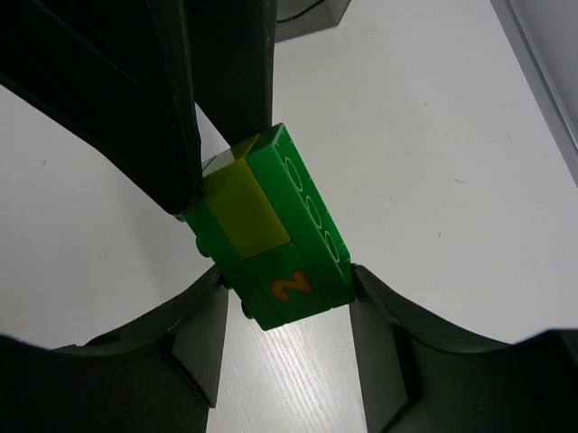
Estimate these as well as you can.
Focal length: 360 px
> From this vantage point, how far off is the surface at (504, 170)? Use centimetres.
43.2 cm
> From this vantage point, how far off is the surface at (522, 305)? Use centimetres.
41.6 cm
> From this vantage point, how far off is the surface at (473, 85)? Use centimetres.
43.8 cm
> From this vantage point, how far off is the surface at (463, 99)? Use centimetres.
43.3 cm
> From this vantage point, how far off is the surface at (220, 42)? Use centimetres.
13.0 cm
